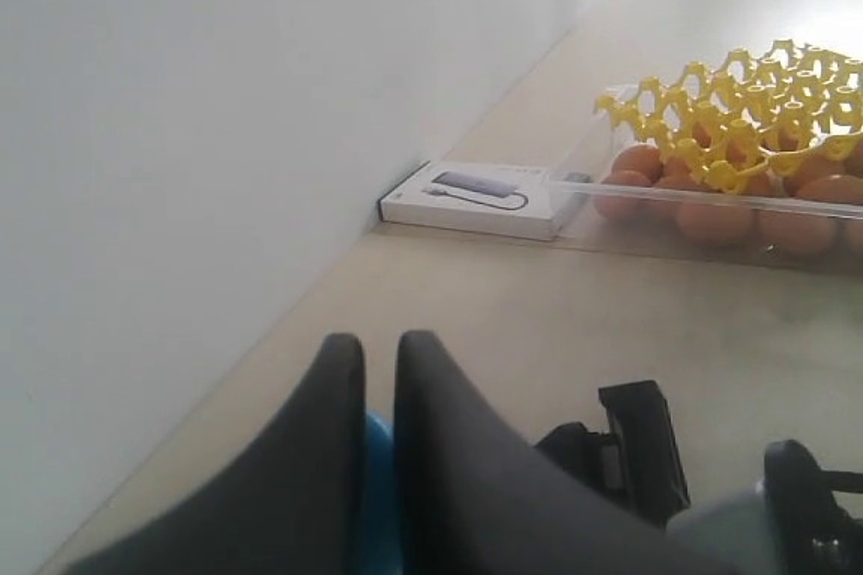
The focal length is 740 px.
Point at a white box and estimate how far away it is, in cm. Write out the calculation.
Position in the image: (491, 198)
Edges: (397, 186), (576, 208)
Apparent size = √((576 - 397)² + (208 - 186)²) = 180 px
True size ≈ 17.1 cm
Distance from the camera = focal length × true size / apparent size = 740 × 17.1 / 180 = 70.3 cm
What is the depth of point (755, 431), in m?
0.41
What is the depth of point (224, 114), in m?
0.50
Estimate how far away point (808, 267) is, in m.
0.52
